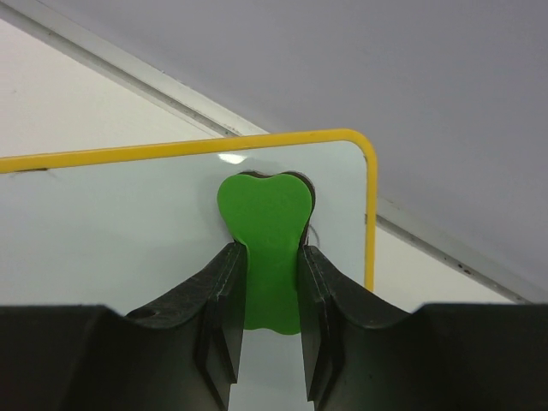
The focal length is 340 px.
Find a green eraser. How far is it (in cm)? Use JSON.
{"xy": [266, 206], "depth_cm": 13.6}
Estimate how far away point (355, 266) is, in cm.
19.3
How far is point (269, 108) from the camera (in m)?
0.328
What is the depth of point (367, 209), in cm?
18.3
